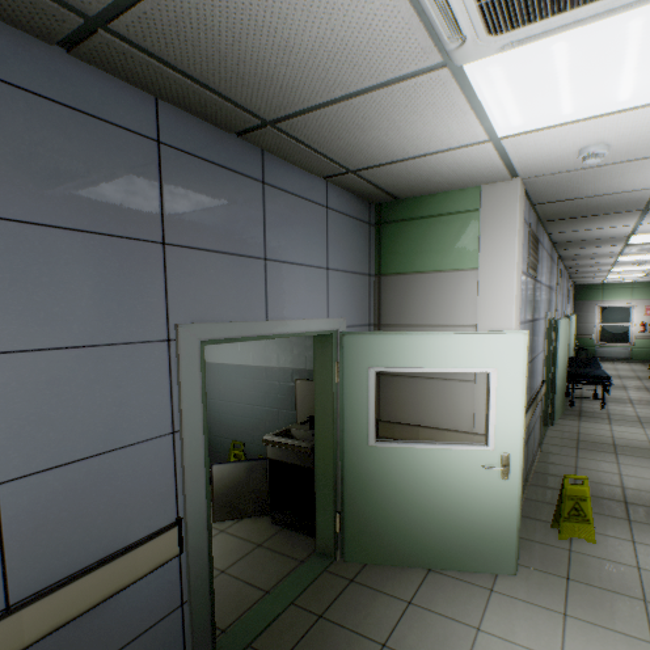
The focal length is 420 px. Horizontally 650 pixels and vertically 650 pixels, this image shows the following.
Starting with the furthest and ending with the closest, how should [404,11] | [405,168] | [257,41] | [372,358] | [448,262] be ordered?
[448,262], [372,358], [405,168], [257,41], [404,11]

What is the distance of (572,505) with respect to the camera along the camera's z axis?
4.11 m

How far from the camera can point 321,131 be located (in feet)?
8.40

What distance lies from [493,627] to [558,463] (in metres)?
3.99

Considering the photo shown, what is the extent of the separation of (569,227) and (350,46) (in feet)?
16.4

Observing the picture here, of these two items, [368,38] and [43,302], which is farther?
[368,38]

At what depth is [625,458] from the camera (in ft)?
21.2

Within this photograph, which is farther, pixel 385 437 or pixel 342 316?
pixel 385 437

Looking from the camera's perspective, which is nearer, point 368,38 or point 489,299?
point 368,38

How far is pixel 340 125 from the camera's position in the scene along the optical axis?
2.48 metres

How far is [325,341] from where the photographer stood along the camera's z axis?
11.9 feet

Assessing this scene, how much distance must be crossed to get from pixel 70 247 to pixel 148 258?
38cm

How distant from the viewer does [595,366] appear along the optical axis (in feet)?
34.6

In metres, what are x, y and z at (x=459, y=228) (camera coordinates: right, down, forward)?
(1.18, -0.83, 3.88)

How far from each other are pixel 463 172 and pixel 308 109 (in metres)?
1.57

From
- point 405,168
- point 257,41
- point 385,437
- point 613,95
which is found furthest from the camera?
point 385,437

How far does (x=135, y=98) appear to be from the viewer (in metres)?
2.00

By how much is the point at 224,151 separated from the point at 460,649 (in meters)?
3.50

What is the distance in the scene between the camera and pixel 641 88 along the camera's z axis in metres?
2.23

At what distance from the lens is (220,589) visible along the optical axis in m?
3.22

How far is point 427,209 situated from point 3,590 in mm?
3934

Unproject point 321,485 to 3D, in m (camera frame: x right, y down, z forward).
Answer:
(-0.04, 1.46, 3.69)

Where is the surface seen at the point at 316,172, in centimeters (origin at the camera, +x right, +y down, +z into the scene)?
(-8, -113, 327)
